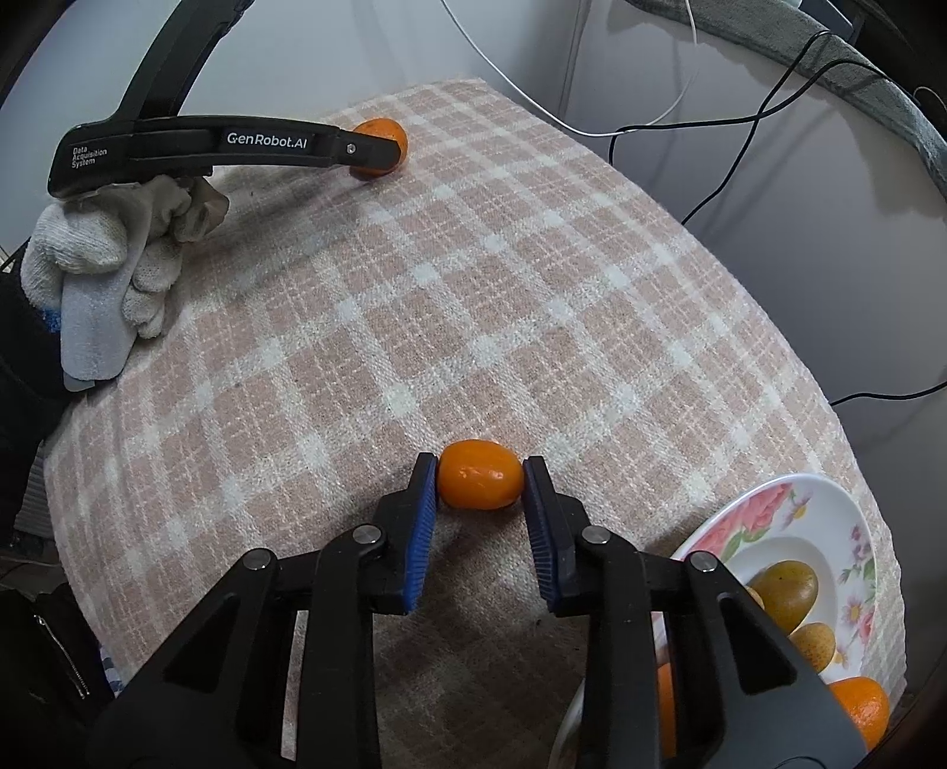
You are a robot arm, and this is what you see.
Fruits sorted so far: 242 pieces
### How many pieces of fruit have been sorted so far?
242 pieces

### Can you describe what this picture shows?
A black gripper holds a small orange fruit above a checked cloth, with a floral plate of fruit at the lower right and a gloved hand with a second device at the upper left.

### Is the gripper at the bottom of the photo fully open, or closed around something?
Closed around something

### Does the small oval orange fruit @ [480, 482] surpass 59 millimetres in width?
no

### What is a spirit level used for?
It is used to check whether a surface is level or upright.

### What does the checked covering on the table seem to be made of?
Woven fabric

